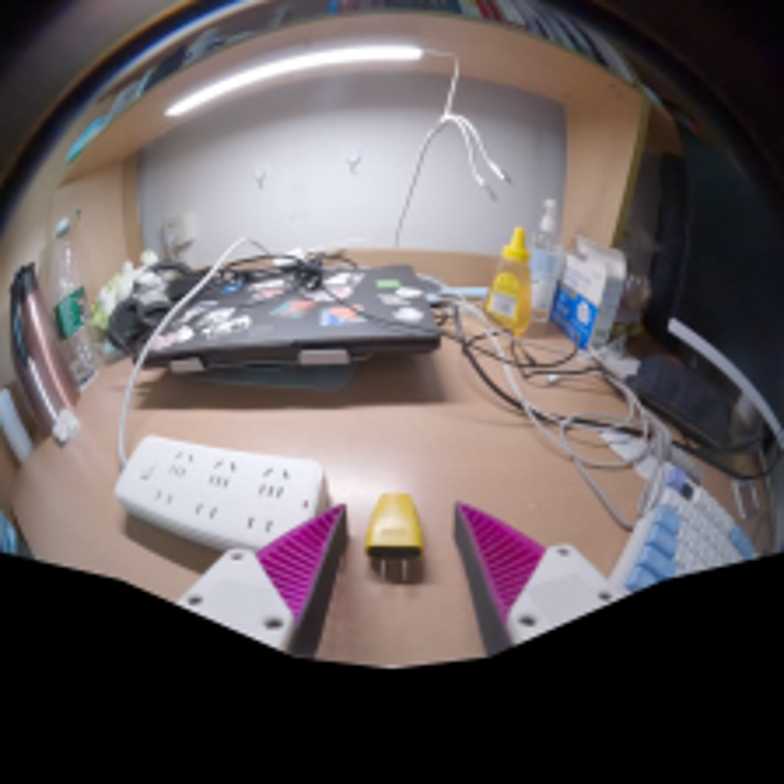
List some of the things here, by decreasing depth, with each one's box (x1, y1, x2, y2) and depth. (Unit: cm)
1. white cable: [396, 49, 511, 248]; 47.2 cm
2. clear plastic bottle: [528, 200, 564, 322]; 38.4 cm
3. yellow glue bottle: [483, 228, 532, 336]; 37.5 cm
4. blue and white box: [550, 238, 626, 350]; 33.5 cm
5. black laptop with stickers: [147, 266, 441, 371]; 30.6 cm
6. white power strip: [116, 438, 326, 550]; 16.5 cm
7. yellow power plug: [364, 494, 424, 581]; 15.7 cm
8. white power strip: [178, 550, 294, 651]; 7.1 cm

